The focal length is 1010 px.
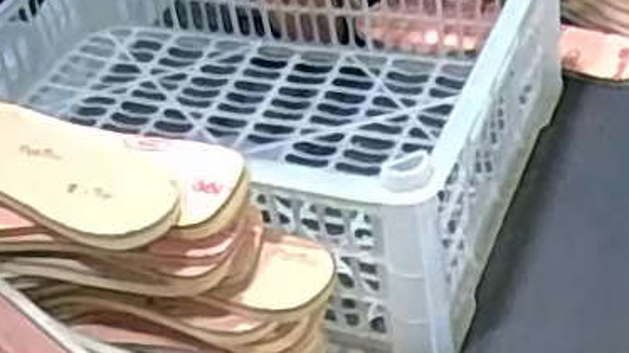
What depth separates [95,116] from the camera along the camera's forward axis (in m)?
0.82

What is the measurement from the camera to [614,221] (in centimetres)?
65.6

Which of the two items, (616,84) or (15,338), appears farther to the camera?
(616,84)

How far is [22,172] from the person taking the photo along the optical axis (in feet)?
1.63

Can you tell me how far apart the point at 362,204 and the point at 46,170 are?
0.514ft

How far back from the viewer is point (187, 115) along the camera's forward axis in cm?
81.1

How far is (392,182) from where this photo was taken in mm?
492

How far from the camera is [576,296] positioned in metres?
0.61

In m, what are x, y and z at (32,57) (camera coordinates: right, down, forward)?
(-0.239, -0.100, 0.859)

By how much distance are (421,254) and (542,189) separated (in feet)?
0.60

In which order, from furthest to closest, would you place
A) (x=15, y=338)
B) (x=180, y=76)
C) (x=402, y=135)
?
1. (x=180, y=76)
2. (x=402, y=135)
3. (x=15, y=338)

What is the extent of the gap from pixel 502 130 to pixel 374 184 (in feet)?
0.79

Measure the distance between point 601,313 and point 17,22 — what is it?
51.5 centimetres

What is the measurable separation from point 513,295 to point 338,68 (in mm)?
279

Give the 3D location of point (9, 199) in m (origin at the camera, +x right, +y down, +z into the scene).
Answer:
(-0.149, 0.011, 0.495)

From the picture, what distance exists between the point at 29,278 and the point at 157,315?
0.231ft

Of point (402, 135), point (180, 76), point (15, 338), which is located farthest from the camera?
point (180, 76)

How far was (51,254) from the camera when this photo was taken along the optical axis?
513 mm

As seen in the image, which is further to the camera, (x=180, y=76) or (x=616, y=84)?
(x=180, y=76)

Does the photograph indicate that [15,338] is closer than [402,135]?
Yes

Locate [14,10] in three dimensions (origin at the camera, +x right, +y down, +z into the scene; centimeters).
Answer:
(-24.5, -13.5, 82.8)

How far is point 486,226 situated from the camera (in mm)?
649

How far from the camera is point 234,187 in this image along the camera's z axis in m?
0.49
